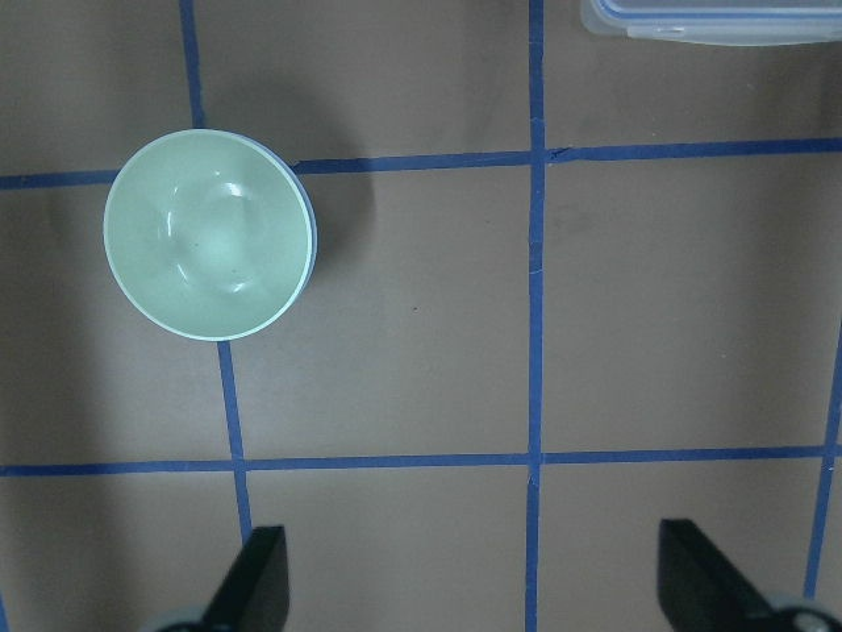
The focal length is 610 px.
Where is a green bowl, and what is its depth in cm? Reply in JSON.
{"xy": [208, 227], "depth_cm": 45.4}
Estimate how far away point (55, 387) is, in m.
0.503
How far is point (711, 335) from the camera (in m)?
0.471
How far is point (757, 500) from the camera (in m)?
0.508
